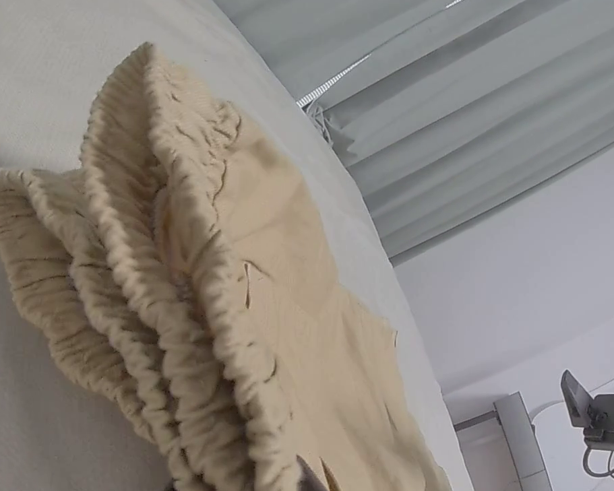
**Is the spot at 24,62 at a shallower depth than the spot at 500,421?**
yes

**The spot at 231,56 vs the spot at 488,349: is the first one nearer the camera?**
yes

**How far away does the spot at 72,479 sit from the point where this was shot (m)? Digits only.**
0.071

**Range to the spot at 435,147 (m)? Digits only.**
1.644

